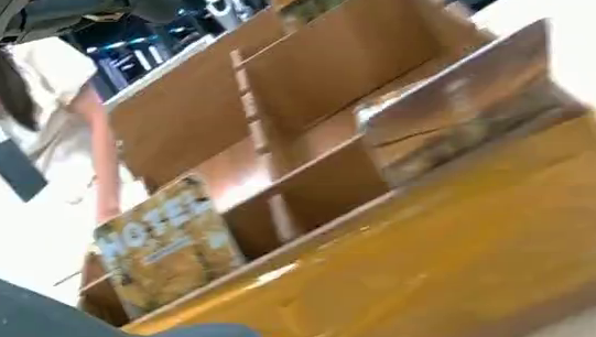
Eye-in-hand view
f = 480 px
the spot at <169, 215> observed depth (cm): 19.6
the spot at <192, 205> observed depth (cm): 19.4
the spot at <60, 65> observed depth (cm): 110.0
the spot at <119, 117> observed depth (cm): 30.1
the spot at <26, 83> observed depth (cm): 106.9
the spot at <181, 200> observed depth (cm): 19.5
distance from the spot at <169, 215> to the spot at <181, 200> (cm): 0.8
